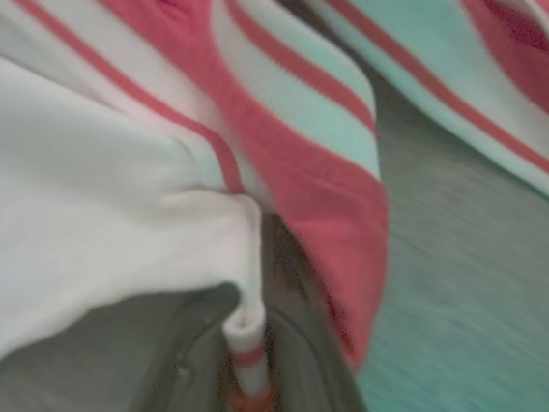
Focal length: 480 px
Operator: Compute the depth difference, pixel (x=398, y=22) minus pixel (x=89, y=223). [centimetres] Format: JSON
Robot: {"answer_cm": 2.7}
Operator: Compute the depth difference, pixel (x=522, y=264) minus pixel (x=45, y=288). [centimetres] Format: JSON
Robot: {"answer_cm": 2.4}
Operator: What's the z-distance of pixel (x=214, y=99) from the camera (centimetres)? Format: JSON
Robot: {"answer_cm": 9.7}
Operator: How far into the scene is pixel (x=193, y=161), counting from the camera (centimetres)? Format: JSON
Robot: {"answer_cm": 9.6}
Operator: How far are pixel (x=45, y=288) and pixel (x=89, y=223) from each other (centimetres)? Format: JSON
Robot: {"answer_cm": 1.5}
